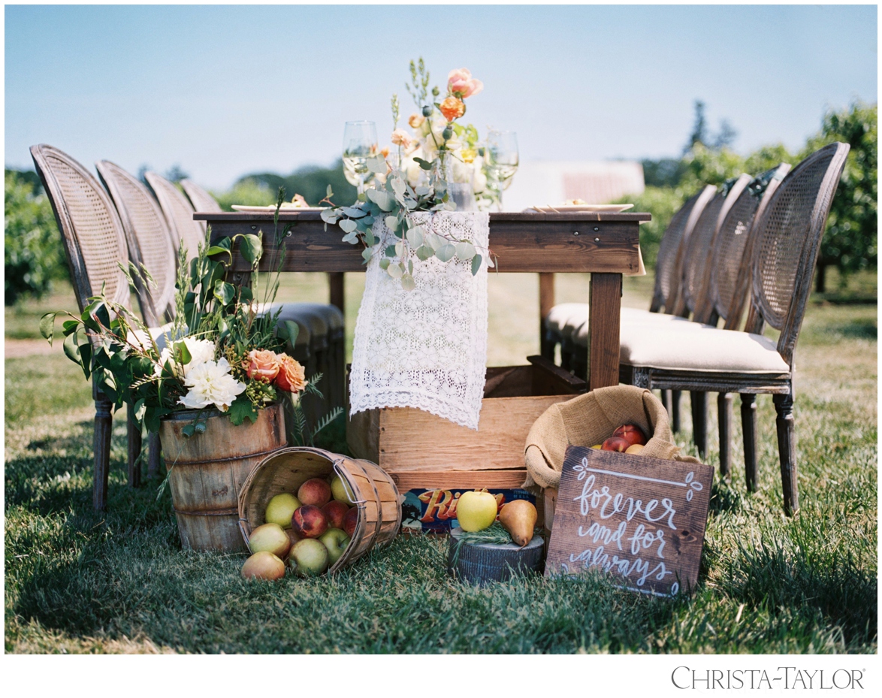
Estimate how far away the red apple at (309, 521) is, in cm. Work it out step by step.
Edge pixels: (291, 521), (327, 522)
Physical size ≈ 9.7 cm
Size in the image = sqrt((327 - 291)^2 + (522 - 521)^2) = 36 px
Focal length ≈ 680 px
Depth = focal length * physical size / size in the image = 680 * 9.7 / 36 = 183.2 cm
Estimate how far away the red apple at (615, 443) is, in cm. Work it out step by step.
Edge pixels: (603, 442), (629, 445)
Physical size ≈ 7.3 cm
Size in the image = sqrt((629 - 603)^2 + (445 - 442)^2) = 26 px
Depth = focal length * physical size / size in the image = 680 * 7.3 / 26 = 190.9 cm
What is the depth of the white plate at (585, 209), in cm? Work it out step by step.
Edge pixels: (527, 209), (632, 207)
Physical size ≈ 32.4 cm
Size in the image = sqrt((632 - 527)^2 + (209 - 207)^2) = 105 px
Depth = focal length * physical size / size in the image = 680 * 32.4 / 105 = 209.8 cm
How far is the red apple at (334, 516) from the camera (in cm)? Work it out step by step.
Edge pixels: (340, 501), (331, 527)
Physical size ≈ 7.7 cm
Size in the image = sqrt((340 - 331)^2 + (527 - 501)^2) = 28 px
Depth = focal length * physical size / size in the image = 680 * 7.7 / 28 = 187.0 cm
